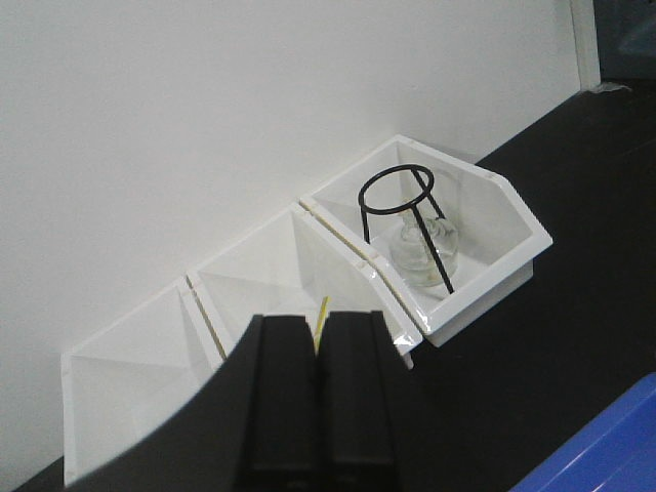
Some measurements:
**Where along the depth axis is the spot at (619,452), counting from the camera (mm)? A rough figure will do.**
360

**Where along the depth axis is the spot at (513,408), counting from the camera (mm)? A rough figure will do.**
433

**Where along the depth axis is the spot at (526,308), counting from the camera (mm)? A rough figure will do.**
507

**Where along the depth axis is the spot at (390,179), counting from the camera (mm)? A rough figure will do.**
632

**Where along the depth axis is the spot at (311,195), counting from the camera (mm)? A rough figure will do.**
618

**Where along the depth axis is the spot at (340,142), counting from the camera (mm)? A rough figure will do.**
620

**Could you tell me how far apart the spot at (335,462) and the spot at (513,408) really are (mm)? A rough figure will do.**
412

